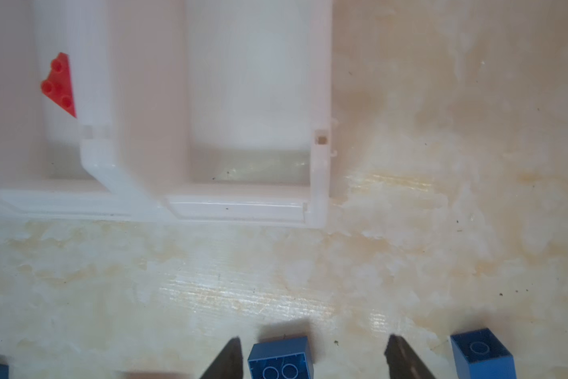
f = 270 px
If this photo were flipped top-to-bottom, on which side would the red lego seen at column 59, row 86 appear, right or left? left
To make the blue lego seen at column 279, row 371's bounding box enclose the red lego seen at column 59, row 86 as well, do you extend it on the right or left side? left
